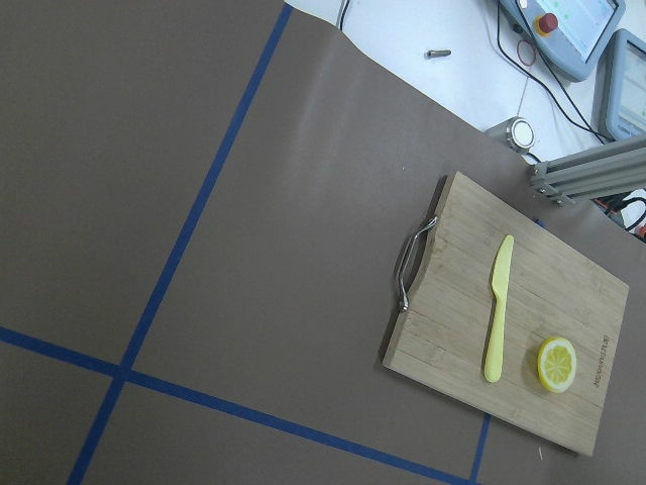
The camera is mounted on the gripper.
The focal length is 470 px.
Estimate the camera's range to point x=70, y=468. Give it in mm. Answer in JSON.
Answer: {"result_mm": 376}
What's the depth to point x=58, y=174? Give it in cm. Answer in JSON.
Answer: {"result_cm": 39.3}
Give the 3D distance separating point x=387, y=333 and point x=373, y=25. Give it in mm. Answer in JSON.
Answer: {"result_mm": 437}
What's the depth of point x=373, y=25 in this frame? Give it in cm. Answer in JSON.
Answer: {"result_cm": 66.6}
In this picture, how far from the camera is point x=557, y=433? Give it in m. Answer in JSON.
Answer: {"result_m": 0.578}
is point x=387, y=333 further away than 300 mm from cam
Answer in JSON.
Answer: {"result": true}
